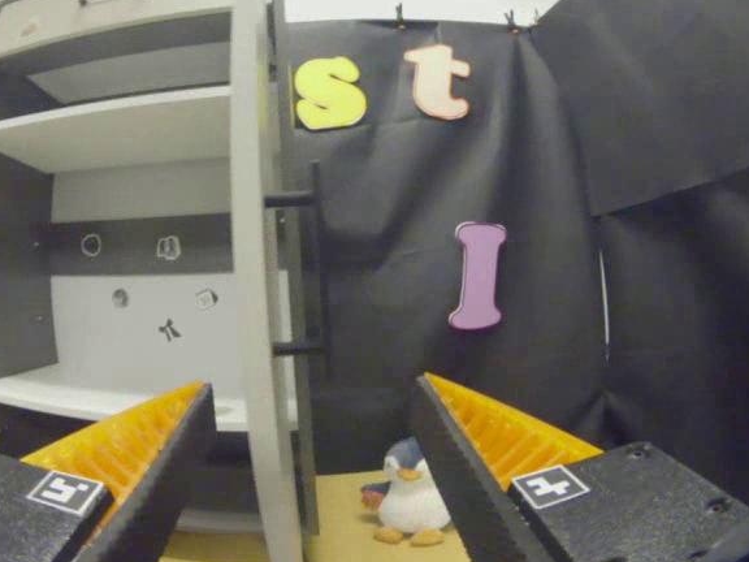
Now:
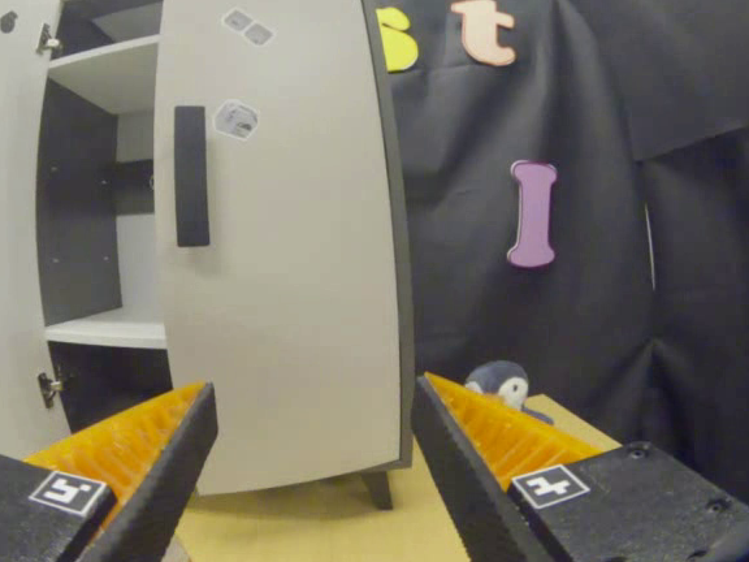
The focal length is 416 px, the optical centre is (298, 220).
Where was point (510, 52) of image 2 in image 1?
[463, 104]
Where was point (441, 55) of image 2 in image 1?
[390, 108]
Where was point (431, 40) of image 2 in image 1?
[380, 93]
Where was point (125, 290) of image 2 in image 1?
[60, 348]
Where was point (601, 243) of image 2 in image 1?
[552, 303]
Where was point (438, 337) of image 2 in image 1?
[376, 396]
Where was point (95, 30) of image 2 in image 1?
[31, 86]
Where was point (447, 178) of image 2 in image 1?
[390, 240]
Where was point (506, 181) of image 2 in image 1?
[451, 243]
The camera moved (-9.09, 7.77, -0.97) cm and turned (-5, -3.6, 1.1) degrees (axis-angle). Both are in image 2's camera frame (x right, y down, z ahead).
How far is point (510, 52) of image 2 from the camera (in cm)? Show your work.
In image 1: (463, 104)
Lens distortion: too large to triangulate
Depth ≈ 96.8 cm
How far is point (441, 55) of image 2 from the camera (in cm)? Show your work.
In image 1: (390, 108)
Lens distortion: too large to triangulate
Depth ≈ 101.2 cm
